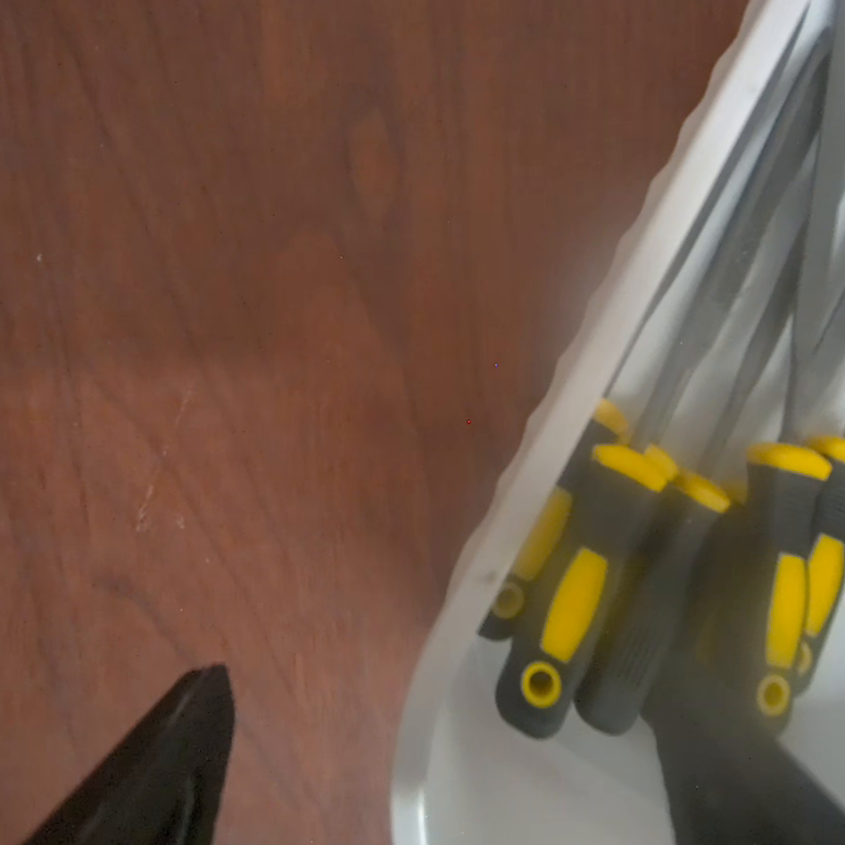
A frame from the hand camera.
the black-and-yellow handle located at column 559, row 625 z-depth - 14.0 cm.
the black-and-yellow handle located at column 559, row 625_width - 1.8 cm.
